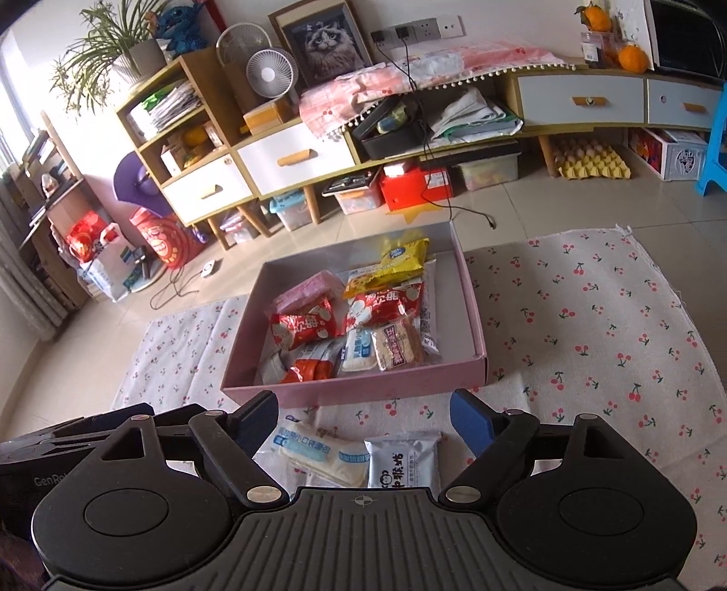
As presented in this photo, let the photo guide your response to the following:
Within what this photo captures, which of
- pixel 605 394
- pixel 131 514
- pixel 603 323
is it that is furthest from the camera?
pixel 603 323

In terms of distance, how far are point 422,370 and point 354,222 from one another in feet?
3.11

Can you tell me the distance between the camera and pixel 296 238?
1.21m

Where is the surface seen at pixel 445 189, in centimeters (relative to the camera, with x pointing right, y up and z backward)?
(26.1, 40.0, -102.6)

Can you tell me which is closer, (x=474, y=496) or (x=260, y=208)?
(x=474, y=496)

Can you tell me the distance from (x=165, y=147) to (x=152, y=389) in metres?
1.03

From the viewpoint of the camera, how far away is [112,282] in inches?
57.40

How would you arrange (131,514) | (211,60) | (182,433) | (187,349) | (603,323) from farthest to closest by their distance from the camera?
1. (211,60)
2. (187,349)
3. (603,323)
4. (182,433)
5. (131,514)

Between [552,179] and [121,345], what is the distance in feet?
6.08

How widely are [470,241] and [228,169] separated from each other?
0.83m

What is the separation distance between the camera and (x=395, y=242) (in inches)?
15.87

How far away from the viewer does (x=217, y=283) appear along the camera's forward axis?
1.20 m

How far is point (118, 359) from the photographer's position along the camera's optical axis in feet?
3.90

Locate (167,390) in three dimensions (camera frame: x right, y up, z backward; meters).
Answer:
(-0.272, -0.106, -0.402)

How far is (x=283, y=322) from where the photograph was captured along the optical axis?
0.36m

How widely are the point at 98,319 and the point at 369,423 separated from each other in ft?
6.62

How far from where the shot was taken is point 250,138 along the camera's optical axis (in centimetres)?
94.3

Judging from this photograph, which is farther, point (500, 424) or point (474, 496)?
point (500, 424)

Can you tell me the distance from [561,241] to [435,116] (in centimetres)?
77.5

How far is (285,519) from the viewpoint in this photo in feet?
0.16

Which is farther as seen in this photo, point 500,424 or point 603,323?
point 603,323

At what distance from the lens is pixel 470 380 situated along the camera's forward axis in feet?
0.88

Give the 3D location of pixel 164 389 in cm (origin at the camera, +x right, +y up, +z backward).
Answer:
(-28.0, -10.7, -40.7)
